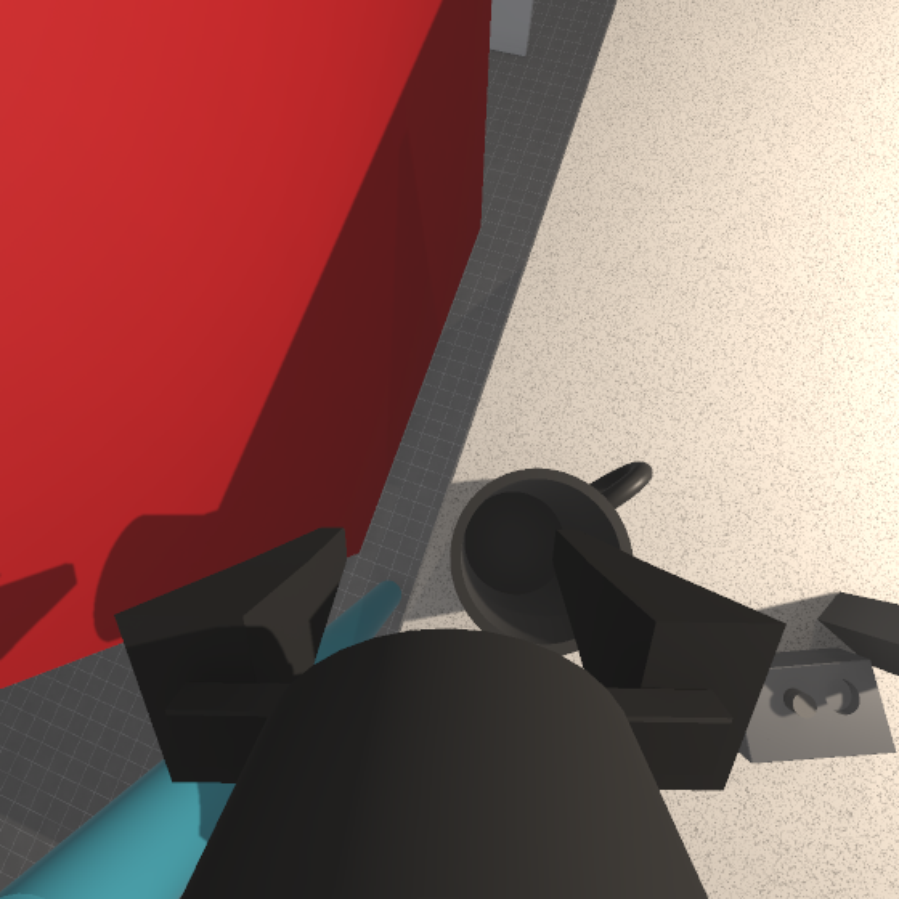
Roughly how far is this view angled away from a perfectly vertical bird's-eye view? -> About 10°.
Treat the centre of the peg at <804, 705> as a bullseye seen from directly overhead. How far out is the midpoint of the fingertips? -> About 21 centimeters.
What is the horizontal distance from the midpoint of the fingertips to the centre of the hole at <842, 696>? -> About 23 centimeters.
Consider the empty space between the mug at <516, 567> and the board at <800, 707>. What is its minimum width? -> About 10 centimeters.
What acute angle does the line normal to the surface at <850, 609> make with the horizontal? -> About 0°.
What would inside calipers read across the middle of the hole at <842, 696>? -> About 2 centimeters.
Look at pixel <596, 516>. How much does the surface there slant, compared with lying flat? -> About 89°.
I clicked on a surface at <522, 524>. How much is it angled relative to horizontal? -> About 0°.
